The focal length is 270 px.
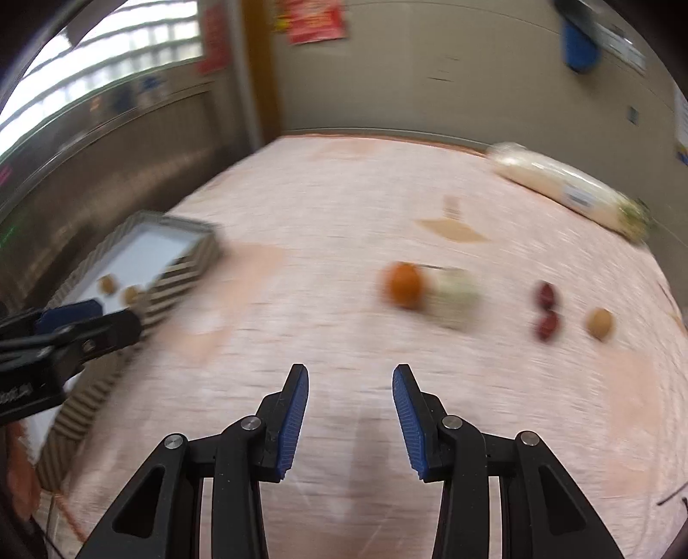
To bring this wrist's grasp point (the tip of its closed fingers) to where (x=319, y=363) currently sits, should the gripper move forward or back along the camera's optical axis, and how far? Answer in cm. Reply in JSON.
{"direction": "forward", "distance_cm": 3.9}

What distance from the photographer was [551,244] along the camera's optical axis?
240 mm

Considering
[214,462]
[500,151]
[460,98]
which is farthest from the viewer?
[460,98]

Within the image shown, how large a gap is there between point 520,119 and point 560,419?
0.69 metres

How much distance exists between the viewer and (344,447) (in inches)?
5.20

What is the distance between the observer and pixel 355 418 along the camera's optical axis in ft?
0.47

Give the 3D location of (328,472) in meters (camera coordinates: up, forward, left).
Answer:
(-0.090, 0.123, 0.009)

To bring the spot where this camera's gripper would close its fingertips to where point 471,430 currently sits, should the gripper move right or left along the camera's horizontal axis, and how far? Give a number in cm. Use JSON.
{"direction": "right", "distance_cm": 3.8}

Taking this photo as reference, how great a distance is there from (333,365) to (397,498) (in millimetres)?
91

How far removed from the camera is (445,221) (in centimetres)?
26.8

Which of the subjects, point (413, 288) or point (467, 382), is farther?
point (413, 288)

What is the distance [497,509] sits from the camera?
0.314ft

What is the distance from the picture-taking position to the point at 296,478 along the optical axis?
0.12 meters

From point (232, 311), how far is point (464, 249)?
218 millimetres

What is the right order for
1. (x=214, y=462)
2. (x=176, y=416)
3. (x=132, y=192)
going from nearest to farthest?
(x=214, y=462) → (x=176, y=416) → (x=132, y=192)

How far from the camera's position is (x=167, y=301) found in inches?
7.76

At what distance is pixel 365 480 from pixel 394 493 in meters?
0.02

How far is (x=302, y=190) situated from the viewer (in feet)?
1.10

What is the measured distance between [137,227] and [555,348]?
0.53m

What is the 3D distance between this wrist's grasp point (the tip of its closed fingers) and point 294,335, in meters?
0.07

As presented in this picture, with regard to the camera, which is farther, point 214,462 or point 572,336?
point 572,336

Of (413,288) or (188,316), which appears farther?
(188,316)

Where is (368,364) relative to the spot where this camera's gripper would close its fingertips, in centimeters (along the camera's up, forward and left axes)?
(-0.1, 3.7, -1.3)

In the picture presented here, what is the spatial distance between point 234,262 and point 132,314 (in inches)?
5.88

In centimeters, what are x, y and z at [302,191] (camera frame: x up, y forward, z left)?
(15.3, 33.0, 5.9)

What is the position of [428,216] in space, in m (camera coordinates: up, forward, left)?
(0.099, 0.274, -0.093)

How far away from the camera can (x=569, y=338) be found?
16.0 cm
